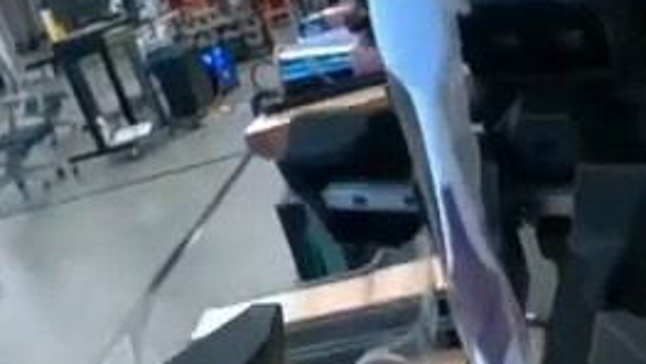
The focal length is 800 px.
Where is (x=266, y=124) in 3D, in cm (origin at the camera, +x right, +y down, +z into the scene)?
(-12.2, -12.7, 179.4)

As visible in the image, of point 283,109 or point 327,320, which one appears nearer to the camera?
point 327,320

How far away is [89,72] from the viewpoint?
6108 mm

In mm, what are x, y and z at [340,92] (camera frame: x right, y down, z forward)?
(43, -204, 1840)

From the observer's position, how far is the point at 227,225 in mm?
4096

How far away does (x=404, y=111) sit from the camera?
16.2cm

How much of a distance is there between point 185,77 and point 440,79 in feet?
20.23

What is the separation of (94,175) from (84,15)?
1.20 meters

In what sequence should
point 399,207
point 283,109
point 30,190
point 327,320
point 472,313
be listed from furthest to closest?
point 30,190, point 283,109, point 327,320, point 399,207, point 472,313

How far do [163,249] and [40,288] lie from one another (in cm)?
68.3

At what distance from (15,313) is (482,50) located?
4.01 metres

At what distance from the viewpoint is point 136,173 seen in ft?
18.28

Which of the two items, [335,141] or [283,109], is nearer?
[335,141]

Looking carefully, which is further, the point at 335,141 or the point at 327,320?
the point at 327,320

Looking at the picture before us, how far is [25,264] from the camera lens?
455.6cm

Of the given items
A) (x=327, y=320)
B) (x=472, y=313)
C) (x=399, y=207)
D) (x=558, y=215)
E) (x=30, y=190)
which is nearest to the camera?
(x=472, y=313)

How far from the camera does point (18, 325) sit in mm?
3752

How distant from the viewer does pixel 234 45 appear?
6153 millimetres

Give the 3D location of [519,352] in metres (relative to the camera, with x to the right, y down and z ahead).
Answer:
(0.047, 0.041, 0.185)

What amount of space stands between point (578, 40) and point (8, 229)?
551.5cm

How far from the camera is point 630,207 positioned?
21.8cm

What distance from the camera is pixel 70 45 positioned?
6047 millimetres

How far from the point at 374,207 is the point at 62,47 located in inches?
241.35
